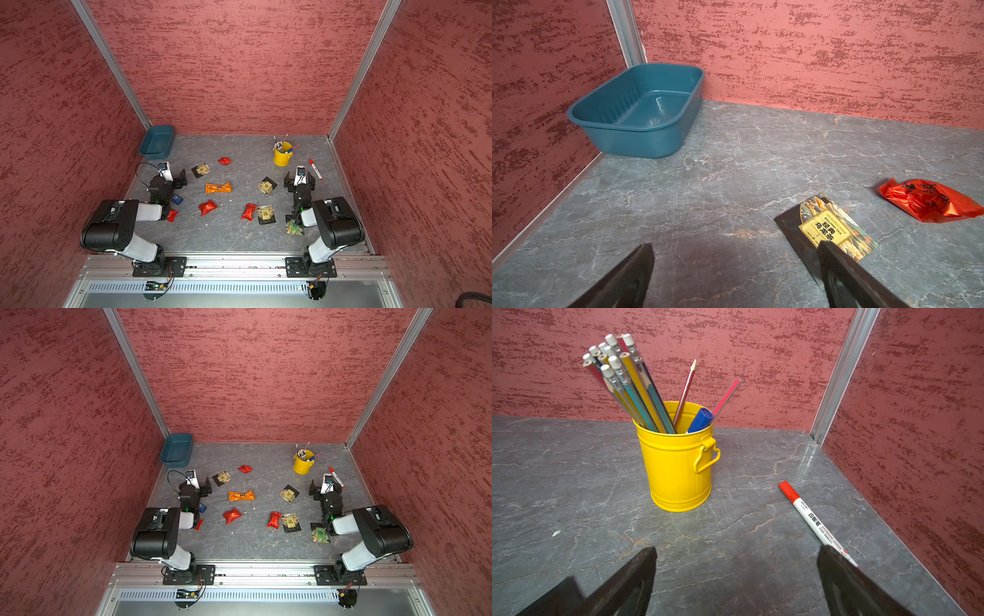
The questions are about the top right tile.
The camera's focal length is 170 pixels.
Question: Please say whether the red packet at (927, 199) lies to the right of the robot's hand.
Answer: yes

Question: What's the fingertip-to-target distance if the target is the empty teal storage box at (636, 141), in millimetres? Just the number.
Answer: 216

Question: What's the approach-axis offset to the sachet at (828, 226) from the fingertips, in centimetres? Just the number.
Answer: 8.5

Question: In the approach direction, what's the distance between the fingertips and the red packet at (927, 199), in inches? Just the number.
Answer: 4.1

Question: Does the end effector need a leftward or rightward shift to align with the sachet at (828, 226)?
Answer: right

